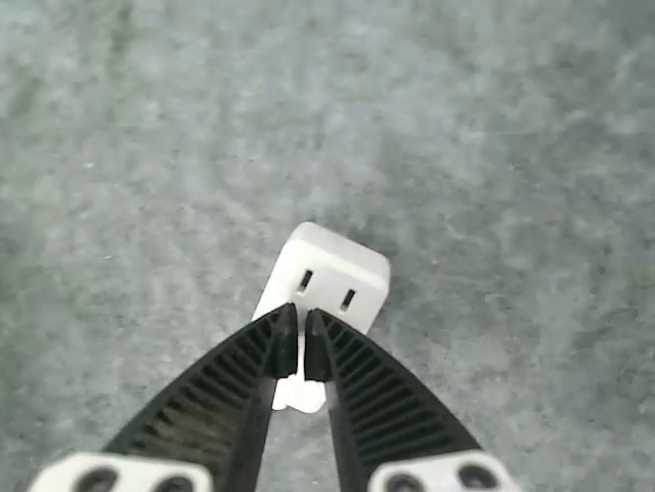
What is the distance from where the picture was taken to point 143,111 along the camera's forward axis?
0.455 feet

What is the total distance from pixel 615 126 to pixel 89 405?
0.19 m

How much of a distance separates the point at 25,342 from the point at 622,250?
0.19m

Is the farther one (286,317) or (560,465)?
(560,465)

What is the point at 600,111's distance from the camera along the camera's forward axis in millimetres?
132

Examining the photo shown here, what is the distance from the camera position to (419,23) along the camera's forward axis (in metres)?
0.13

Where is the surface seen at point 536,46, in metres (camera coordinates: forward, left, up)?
(0.130, -0.056, 0.056)

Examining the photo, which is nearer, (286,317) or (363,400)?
(363,400)

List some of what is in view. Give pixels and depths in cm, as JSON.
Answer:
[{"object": "white block", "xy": [330, 271], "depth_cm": 12.5}]

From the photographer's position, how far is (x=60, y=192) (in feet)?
0.47

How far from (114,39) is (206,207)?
55mm

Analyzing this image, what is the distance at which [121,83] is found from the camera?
13.8cm

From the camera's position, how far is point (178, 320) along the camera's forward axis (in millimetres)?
149

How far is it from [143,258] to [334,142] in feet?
0.23

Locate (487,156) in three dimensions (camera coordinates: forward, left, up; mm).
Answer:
(135, -44, 26)

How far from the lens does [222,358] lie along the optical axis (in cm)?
10.3

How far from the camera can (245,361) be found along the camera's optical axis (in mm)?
105
